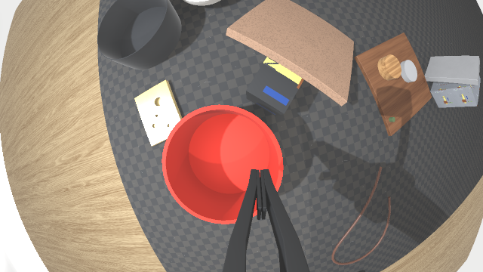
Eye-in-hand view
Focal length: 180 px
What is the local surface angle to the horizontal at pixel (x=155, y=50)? 89°
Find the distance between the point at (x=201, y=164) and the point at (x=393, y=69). 354 millimeters
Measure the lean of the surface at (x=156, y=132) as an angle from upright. 90°
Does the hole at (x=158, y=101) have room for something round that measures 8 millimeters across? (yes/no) yes
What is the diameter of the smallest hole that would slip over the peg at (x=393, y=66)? 42 millimeters
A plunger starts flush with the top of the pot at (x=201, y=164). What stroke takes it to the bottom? 81 millimeters
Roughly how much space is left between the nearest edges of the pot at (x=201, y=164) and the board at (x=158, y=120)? 8 millimeters
